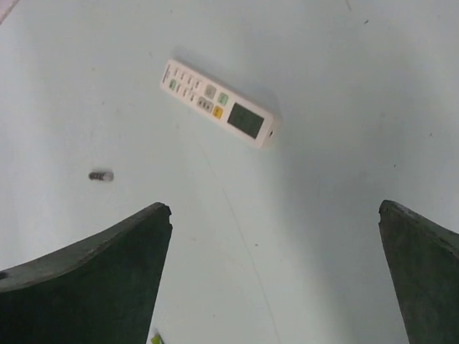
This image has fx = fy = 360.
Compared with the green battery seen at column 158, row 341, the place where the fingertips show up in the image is higher.
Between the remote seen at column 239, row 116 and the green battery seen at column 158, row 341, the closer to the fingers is the remote.
